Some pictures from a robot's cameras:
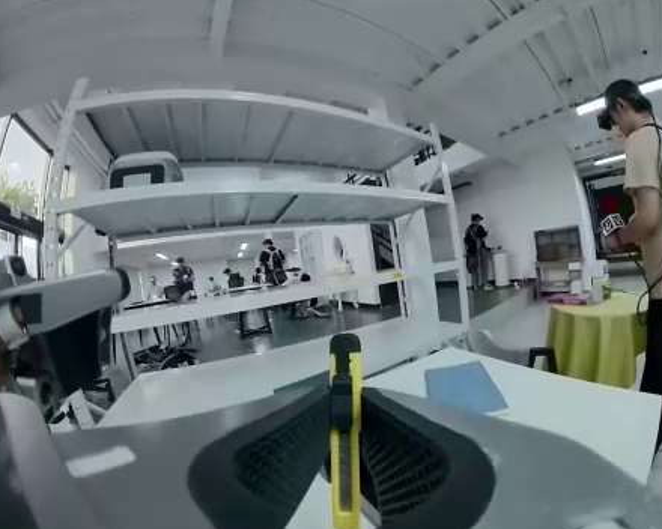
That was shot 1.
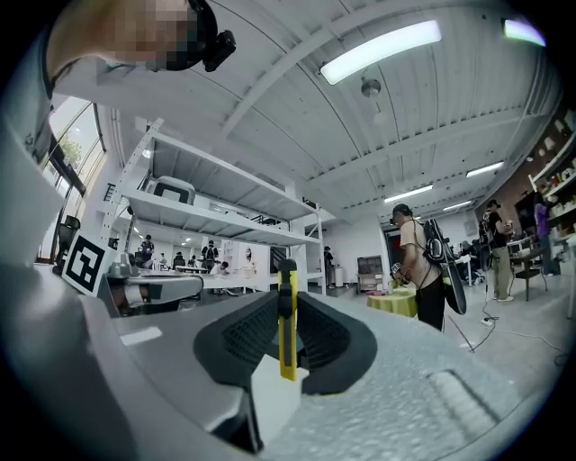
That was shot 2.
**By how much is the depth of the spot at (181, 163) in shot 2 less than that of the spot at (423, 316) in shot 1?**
0.86 m

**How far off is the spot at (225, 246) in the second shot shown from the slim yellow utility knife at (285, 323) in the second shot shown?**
6.32 m

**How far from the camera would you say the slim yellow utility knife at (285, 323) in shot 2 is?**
0.10 m

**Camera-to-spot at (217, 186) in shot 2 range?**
1.21 m

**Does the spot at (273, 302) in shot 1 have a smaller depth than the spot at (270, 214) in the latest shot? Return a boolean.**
True

